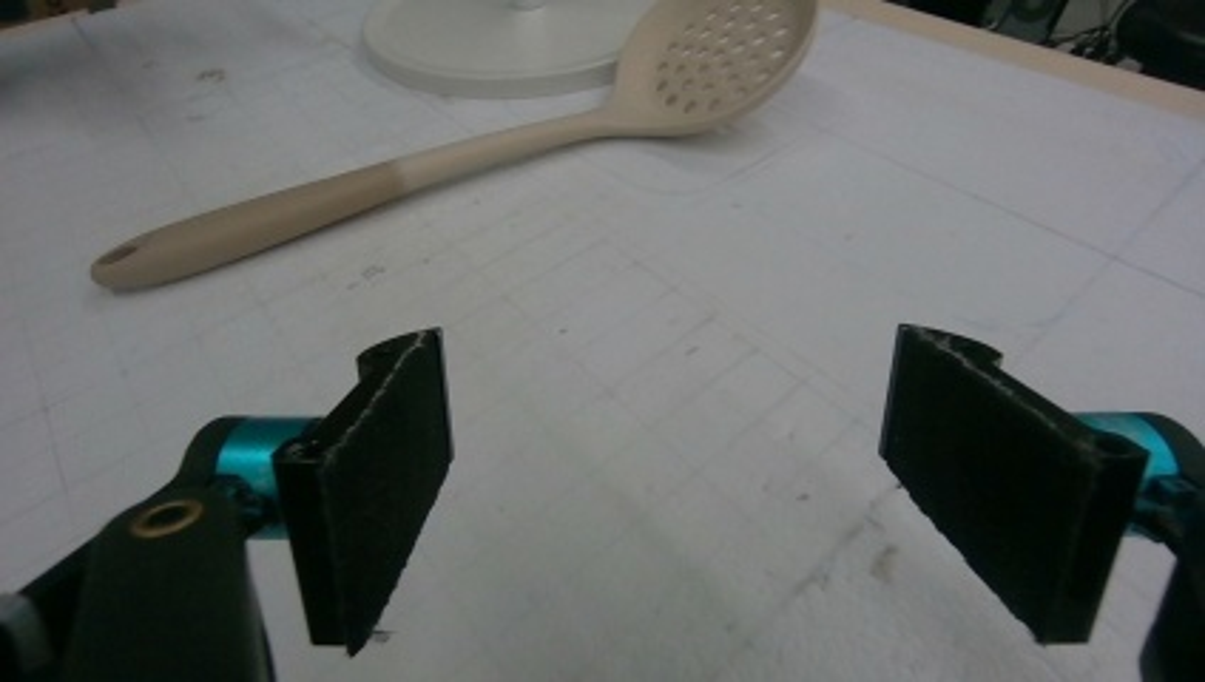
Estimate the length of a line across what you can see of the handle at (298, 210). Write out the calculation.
Real size ≈ 21.6 cm
Endpoints: (95, 278), (597, 111)
Size in pixels = sqrt((597 - 95)^2 + (278 - 111)^2) = 529 px
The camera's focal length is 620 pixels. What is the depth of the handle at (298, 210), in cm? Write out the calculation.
Depth = focal length * real size / size in pixels = 620 * 21.6 / 529 = 25.3 cm
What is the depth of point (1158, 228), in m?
0.232
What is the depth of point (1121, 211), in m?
0.240
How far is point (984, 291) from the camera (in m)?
0.214
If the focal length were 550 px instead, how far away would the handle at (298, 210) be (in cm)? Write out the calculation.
Depth = focal length * real size / size in pixels = 550 * 21.6 / 529 = 22.5 cm
